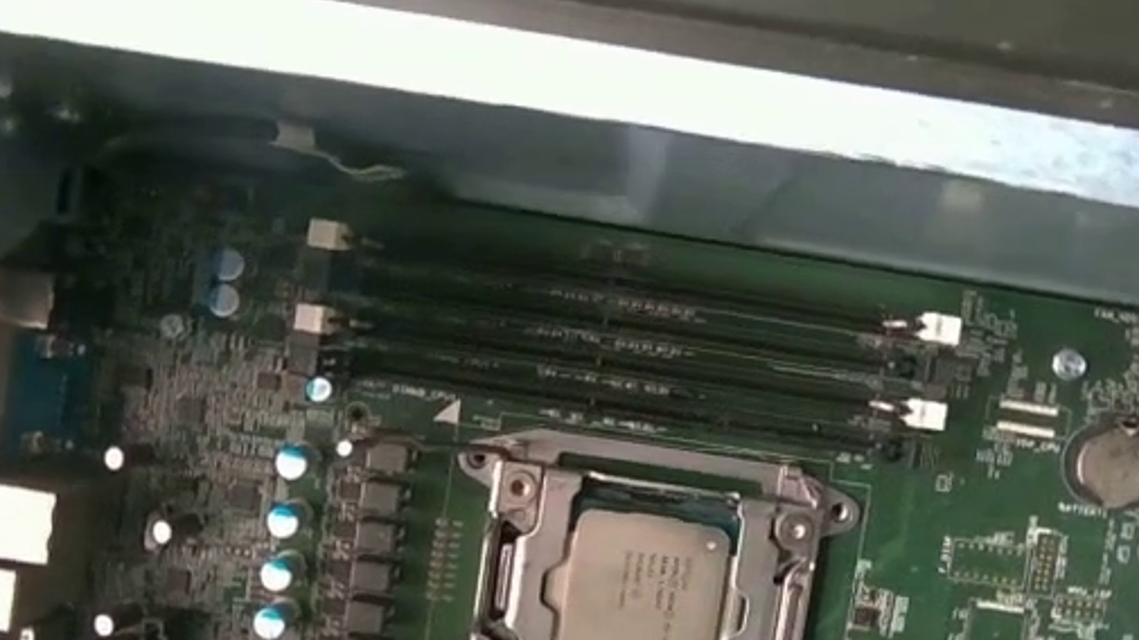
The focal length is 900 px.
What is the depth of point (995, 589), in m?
0.234
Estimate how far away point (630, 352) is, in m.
0.230
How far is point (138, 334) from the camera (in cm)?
23.2
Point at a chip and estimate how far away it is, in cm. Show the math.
Position in the image: (637, 593)
Opposite edges: (548, 586), (719, 613)
Apparent size = √((719 - 548)² + (613 - 586)²) = 173 px
Actual size ≈ 4.4 cm
Distance = focal length × actual size / apparent size = 900 × 4.4 / 173 = 22.9 cm
